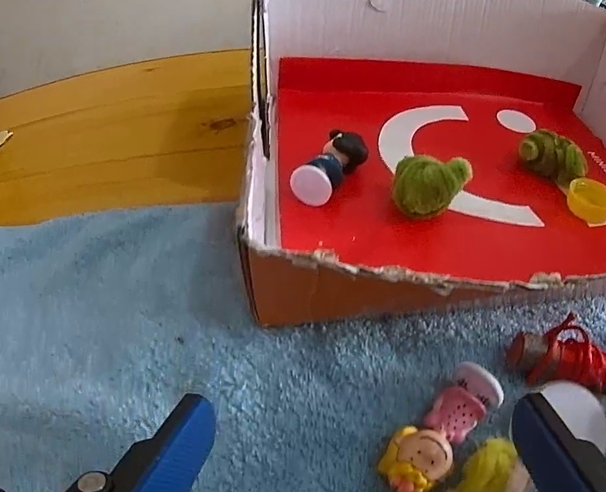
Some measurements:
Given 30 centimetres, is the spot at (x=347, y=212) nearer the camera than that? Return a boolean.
True
